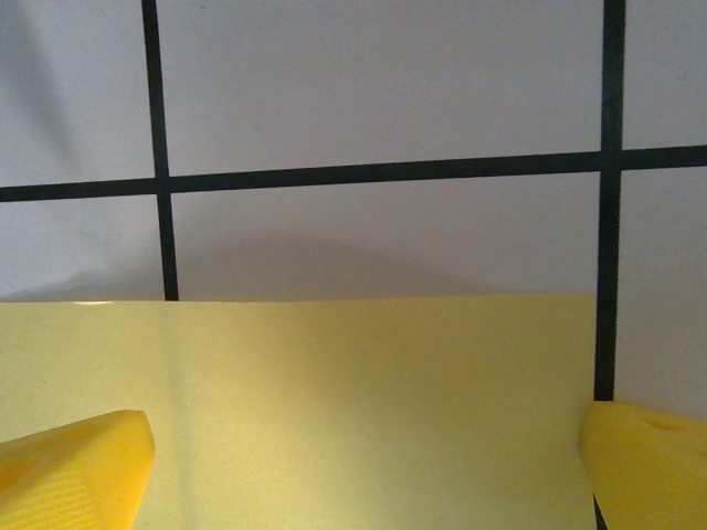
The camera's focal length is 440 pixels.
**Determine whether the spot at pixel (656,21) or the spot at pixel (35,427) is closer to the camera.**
The spot at pixel (656,21)

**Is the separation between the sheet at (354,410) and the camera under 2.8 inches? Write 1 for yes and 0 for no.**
0

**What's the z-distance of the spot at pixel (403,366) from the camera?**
3.9 inches

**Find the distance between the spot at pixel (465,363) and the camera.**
3.8 inches

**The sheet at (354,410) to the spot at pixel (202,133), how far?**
2.9 inches

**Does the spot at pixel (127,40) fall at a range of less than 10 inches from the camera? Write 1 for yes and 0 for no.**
1

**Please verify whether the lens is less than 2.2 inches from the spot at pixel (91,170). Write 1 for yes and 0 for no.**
0

